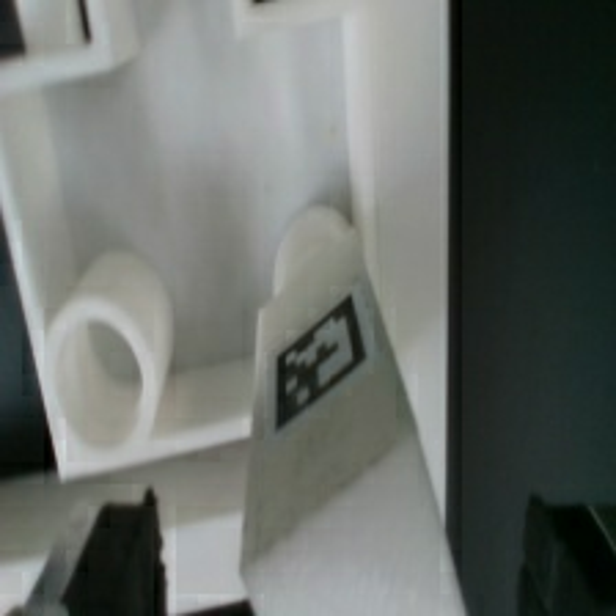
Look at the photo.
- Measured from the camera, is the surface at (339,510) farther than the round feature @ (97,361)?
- no
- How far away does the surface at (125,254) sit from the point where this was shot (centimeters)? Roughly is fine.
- ~15 centimeters
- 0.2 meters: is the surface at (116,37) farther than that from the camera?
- no
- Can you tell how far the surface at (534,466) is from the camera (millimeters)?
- ~185 millimeters
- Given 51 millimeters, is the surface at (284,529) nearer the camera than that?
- no
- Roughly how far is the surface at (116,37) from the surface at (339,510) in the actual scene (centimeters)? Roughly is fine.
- ~9 centimeters
